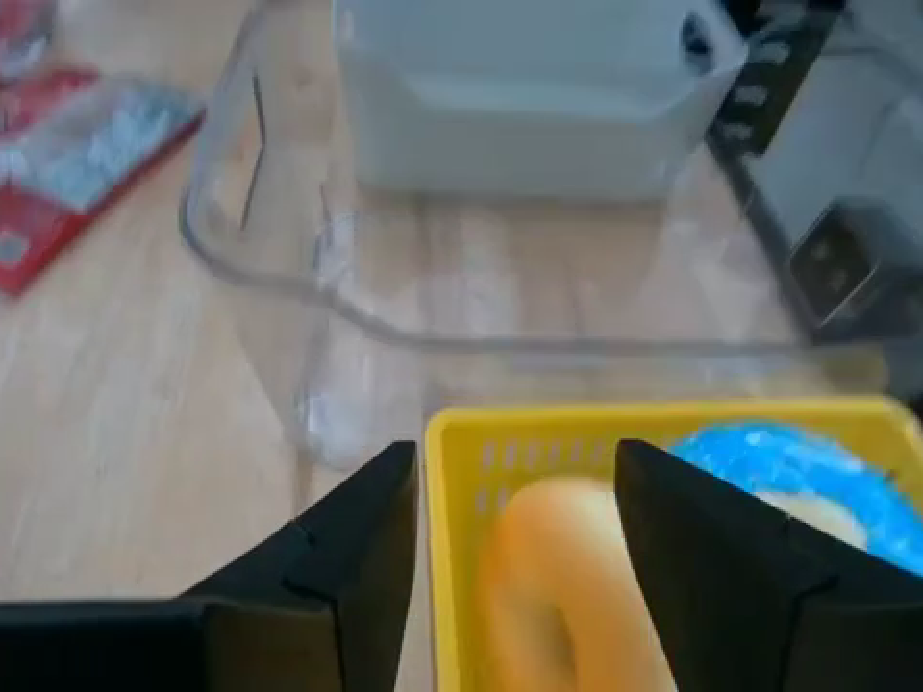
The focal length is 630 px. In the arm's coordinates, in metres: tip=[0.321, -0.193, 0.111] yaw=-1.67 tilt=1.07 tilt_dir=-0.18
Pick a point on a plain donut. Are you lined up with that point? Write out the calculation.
Plain donut: at (552, 575)
Where the gripper would land if it went straight down: (464, 591)
Offset right in the picture ≈ 0.024 m
Offset up in the picture ≈ 0.005 m
Picture right, in the arm's axes = (cos(yaw), sin(yaw)) = (cos(-1.67), sin(-1.67)) = (-0.099, -0.995)
Picture up, in the arm's axes = (-sin(yaw), cos(yaw)) = (0.995, -0.099)
Move = offset right * picture right + offset up * picture up = 0.024 * (-0.099, -0.995) + 0.005 * (0.995, -0.099) = (0.003, -0.024) m
New position = tip + move = (0.321, -0.193) + (0.003, -0.024) = (0.324, -0.217) m
Distance to move = sqrt(0.003^2 + (-0.024)^2) = 0.024 m
Lined up (within 0.02 m)? 0.024 >= 0.02, so no
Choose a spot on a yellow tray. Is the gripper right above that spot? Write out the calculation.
Yellow tray: at (466, 446)
Where the gripper would land if it went straight down: (464, 591)
Offset right in the picture ≈ 0.001 m
Offset up in the picture ≈ 0.046 m
Picture right, in the arm's axes = (cos(yaw), sin(yaw)) = (cos(-1.67), sin(-1.67)) = (-0.099, -0.995)
Picture up, in the arm's axes = (-sin(yaw), cos(yaw)) = (0.995, -0.099)
Move = offset right * picture right + offset up * picture up = 0.001 * (-0.099, -0.995) + 0.046 * (0.995, -0.099) = (0.046, -0.006) m
New position = tip + move = (0.321, -0.193) + (0.046, -0.006) = (0.367, -0.199) m
Distance to move = sqrt(0.046^2 + (-0.006)^2) = 0.046 m
Lined up (within 0.02 m)? 0.046 >= 0.02, so no
